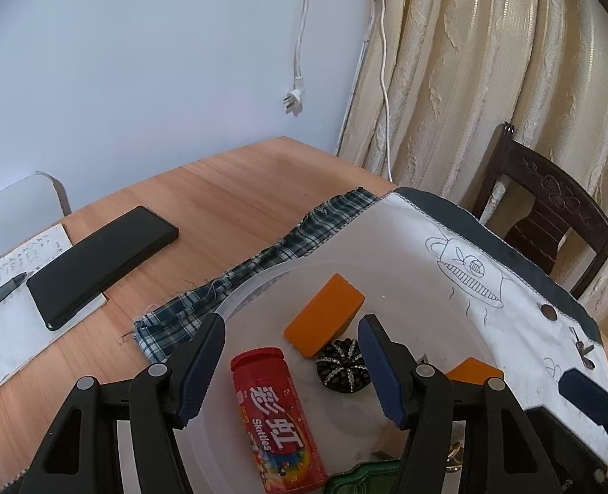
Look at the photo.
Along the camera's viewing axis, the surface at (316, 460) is 103 millimetres out.
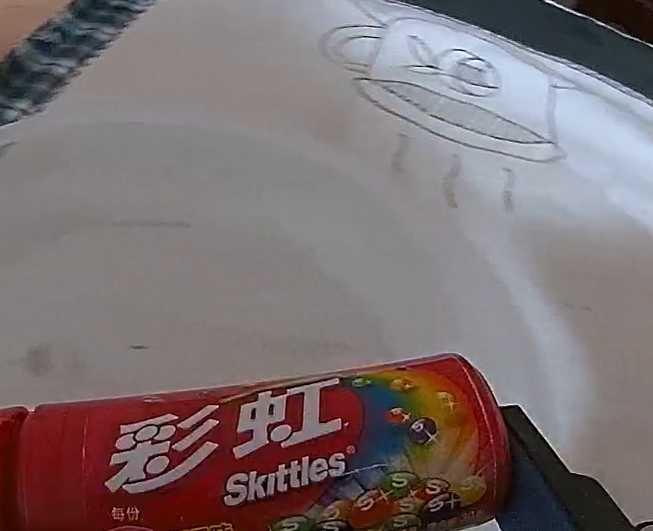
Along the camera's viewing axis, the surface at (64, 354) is 179 millimetres out.
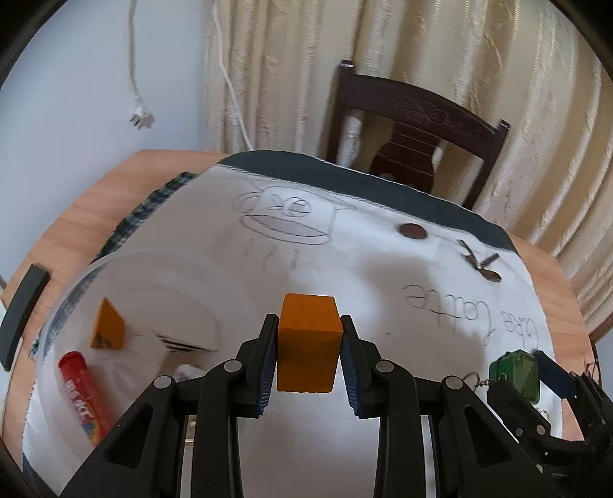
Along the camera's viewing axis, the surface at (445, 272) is 270 millimetres out.
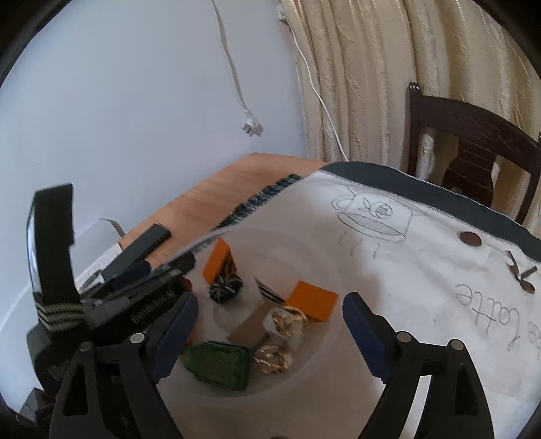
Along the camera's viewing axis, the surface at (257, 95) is 563 millimetres out.
